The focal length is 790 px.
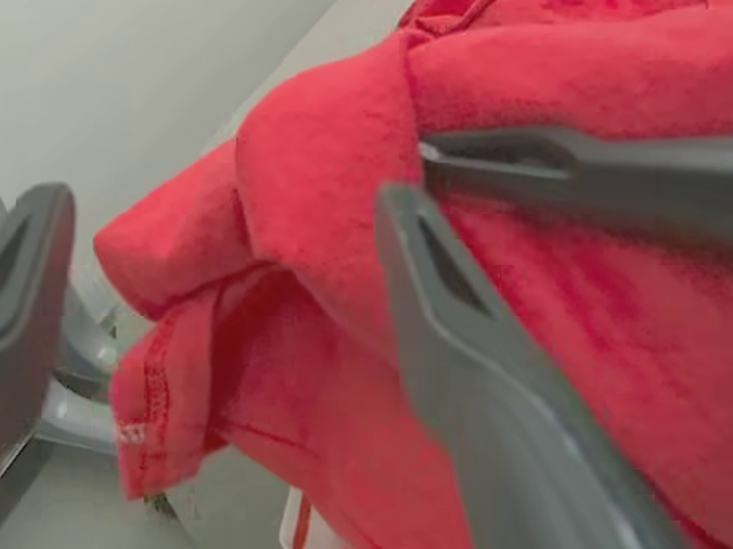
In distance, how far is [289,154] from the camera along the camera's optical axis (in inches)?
5.51

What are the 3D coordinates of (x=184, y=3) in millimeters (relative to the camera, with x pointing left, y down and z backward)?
(221, -335, -911)

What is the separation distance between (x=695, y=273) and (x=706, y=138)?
0.079 ft

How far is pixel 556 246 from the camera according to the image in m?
0.15

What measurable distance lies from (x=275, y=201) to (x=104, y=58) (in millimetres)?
740

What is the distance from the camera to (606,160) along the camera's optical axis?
0.458 ft

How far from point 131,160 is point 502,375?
840mm

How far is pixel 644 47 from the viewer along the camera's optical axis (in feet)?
0.47

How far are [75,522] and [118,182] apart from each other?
1.154 ft

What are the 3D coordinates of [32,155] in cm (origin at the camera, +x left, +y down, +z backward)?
(32.4, -11.4, -71.9)

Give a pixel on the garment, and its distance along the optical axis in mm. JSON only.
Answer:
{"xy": [661, 433], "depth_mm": 144}

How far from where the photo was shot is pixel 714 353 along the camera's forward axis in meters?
0.14

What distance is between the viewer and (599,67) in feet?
0.47

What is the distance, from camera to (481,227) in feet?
0.50

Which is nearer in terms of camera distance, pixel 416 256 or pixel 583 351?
pixel 416 256

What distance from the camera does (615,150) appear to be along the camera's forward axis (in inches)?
5.55

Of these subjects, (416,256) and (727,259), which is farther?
(727,259)
